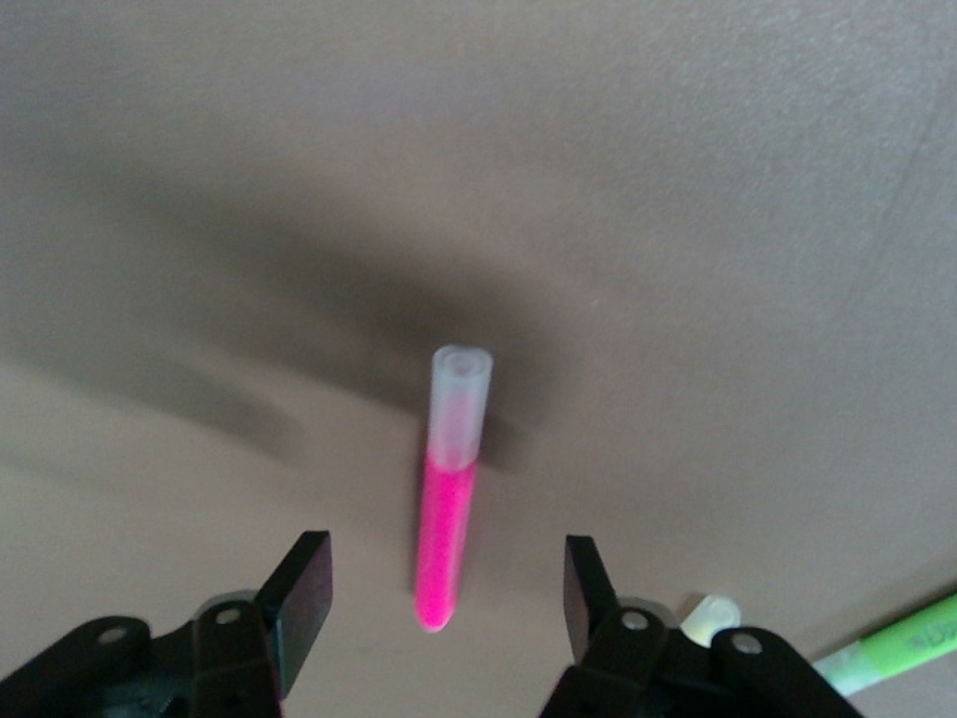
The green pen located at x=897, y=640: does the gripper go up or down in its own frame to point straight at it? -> down
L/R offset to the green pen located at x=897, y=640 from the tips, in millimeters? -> right: 177
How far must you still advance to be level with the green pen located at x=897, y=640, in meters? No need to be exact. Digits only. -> 0.06
